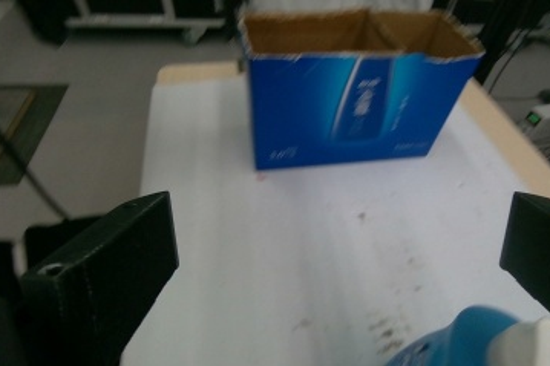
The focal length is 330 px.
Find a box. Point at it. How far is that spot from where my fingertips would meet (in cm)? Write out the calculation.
Where the fingertips would meet: at (333, 202), depth ≈ 11.2 cm
Box: at (360, 72), depth ≈ 34.2 cm
Ahead = object depth - fingertip depth = 34.2 - 11.2 = 23.0 cm
Right of the fingertips ≈ 4.6 cm
Down from the fingertips ≈ -12.0 cm
Straight-line distance = √(ahead² + right² + down²) = √(23.0² + 4.6² + (-12.0)²) = 26.3 cm
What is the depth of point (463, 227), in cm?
40.6
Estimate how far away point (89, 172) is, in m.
1.287
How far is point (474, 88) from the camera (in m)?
0.613
